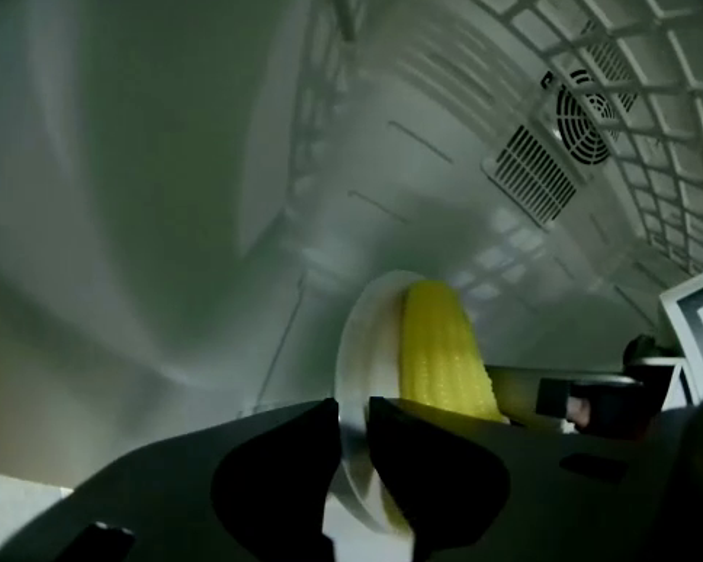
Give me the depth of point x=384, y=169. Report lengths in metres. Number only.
0.160
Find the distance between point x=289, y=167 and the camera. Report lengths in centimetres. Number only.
15.0
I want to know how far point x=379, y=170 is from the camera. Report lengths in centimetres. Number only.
16.2
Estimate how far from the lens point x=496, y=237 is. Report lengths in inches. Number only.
7.2
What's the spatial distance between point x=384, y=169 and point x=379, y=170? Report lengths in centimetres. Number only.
0.4
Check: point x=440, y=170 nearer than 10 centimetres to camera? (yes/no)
No
